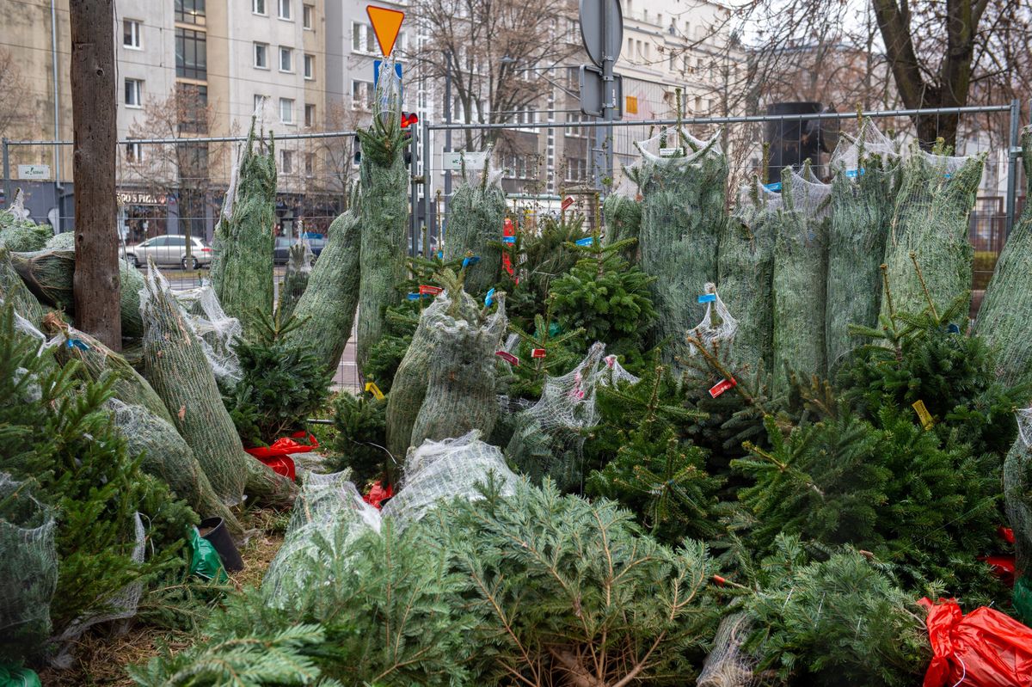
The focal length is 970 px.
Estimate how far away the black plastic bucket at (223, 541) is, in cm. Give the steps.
Endpoints: (207, 518), (234, 572)
Physical size ≈ 26.3 cm
Size in the image = √((234 - 207)² + (572 - 518)²) = 60 px
Distance from the camera = focal length × physical size / size in the image = 970 × 26.3 / 60 = 425.2 cm
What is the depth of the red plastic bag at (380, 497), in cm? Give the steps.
Endpoints: (389, 483), (372, 506)
Physical size ≈ 14.1 cm
Size in the image = √((389 - 372)² + (506 - 483)²) = 29 px
Distance from the camera = focal length × physical size / size in the image = 970 × 14.1 / 29 = 471.6 cm
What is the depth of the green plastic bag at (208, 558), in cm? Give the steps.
Endpoints: (194, 527), (218, 583)
Physical size ≈ 25.3 cm
Size in the image = √((218 - 194)² + (583 - 527)²) = 61 px
Distance from the camera = focal length × physical size / size in the image = 970 × 25.3 / 61 = 402.3 cm
